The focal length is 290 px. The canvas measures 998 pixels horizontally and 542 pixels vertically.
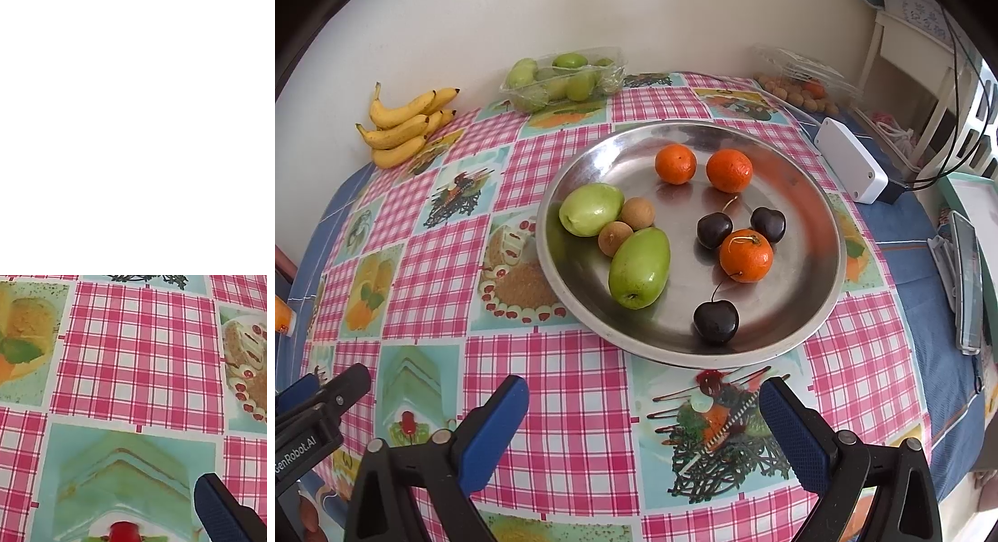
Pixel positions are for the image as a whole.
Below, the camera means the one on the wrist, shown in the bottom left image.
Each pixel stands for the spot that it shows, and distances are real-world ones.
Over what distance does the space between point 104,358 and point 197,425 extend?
0.08m

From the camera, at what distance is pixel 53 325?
0.22m

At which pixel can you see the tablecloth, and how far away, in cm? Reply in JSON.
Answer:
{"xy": [131, 355], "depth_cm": 21.8}

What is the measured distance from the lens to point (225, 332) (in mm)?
237

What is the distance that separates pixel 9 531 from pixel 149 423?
0.382 feet

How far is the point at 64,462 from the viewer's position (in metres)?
0.18

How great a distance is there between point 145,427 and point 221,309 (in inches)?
5.20

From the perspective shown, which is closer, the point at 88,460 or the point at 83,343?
the point at 88,460

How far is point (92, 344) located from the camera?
0.22 meters

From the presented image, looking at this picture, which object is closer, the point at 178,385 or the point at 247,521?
the point at 247,521

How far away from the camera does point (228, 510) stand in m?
0.09

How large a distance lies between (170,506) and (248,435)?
7.9 centimetres

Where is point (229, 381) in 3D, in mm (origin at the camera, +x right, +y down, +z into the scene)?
(76, -20, 220)

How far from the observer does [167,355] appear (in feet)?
0.73

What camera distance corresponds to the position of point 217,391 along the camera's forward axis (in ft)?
0.71

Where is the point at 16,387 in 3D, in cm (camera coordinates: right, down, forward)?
(-8.3, -1.5, 19.6)

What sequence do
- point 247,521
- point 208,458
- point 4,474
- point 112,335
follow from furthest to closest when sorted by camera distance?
point 112,335 → point 208,458 → point 4,474 → point 247,521

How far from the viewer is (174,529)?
0.576 ft
